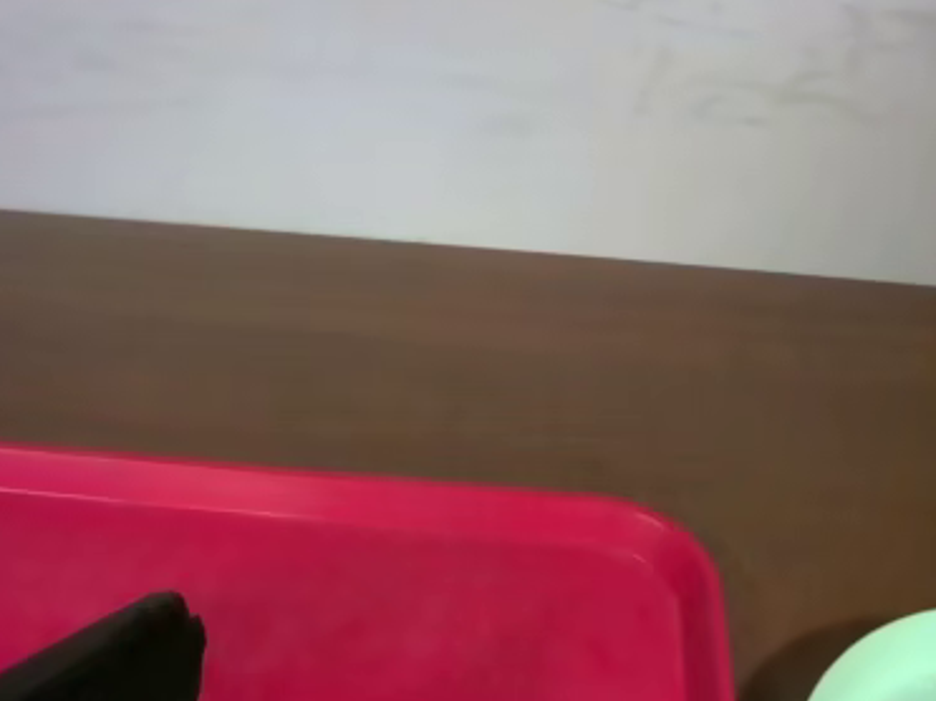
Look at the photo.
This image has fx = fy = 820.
1. From the hand camera, give the tray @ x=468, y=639's vertical offset from the gripper centerline. I need it in cm. Use signs: + is down.
+15.5
2. Before grasping the tray, does the gripper need to go left?
yes
3. What is the projected distance from the fingertips to the tray along the approach direction? I need it in cm.
15.6
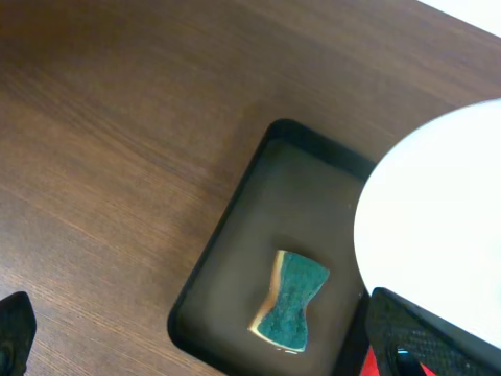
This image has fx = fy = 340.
4. Before grasping the green sponge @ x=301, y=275, does the gripper need to go left?
no
5. What is the projected distance from the fingertips to the green sponge along the approach direction? I need it in cm.
20.3
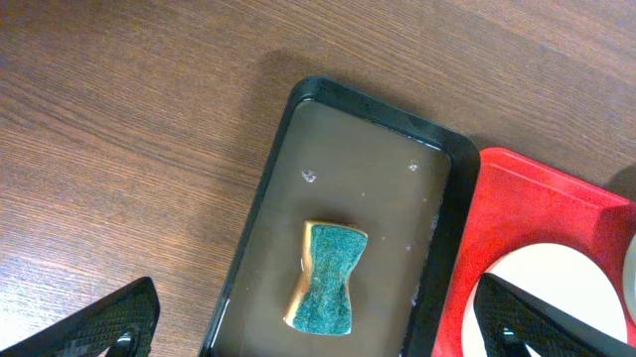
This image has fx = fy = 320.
6. Before grasping the red tray @ x=538, y=206, does the gripper need to go left?
no
7. What is the projected distance from the fingertips to the narrow black tray @ x=319, y=89 along the approach direction? I need it in cm.
23.4
